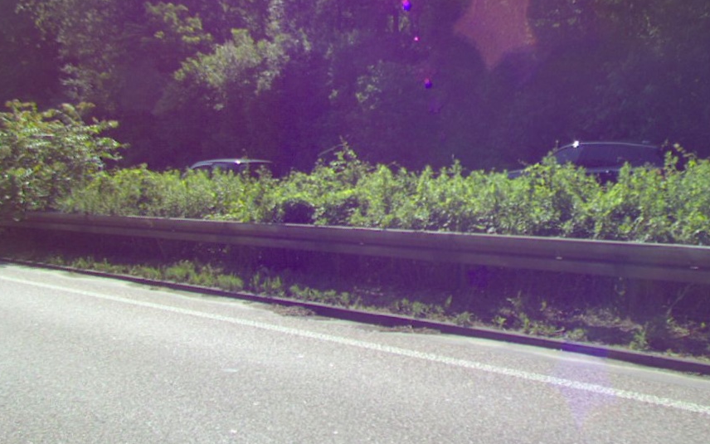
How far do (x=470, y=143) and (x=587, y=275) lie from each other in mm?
22698

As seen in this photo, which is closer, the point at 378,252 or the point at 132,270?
the point at 378,252

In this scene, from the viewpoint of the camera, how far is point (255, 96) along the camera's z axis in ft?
123

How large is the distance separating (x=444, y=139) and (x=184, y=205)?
1865cm

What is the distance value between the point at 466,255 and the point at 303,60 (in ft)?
95.4

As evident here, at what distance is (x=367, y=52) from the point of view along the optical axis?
35.7 metres

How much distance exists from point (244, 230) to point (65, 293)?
8.68 ft

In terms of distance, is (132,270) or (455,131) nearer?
(132,270)

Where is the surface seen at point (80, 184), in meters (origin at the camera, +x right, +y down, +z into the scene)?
(-5.17, -0.72, 16.41)

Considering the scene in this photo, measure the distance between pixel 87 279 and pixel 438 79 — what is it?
783 inches

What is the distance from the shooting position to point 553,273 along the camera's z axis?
7511mm

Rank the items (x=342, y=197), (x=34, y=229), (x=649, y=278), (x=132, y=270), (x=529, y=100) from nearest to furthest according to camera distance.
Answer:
(x=649, y=278) < (x=342, y=197) < (x=132, y=270) < (x=34, y=229) < (x=529, y=100)

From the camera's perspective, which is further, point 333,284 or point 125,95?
point 125,95

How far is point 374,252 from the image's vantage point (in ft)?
30.3

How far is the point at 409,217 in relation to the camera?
31.2 ft

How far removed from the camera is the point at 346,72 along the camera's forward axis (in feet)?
116

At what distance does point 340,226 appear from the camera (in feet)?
32.9

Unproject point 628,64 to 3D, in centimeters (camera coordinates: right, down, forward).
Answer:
(907, -505, 2641)

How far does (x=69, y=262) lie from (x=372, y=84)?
19306 millimetres

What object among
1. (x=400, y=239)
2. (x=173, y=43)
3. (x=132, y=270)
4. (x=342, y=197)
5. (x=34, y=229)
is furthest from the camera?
(x=173, y=43)

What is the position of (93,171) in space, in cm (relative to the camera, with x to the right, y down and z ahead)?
(-536, -105, 1775)

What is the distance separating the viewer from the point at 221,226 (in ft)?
37.9

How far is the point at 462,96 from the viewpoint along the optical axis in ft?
99.0
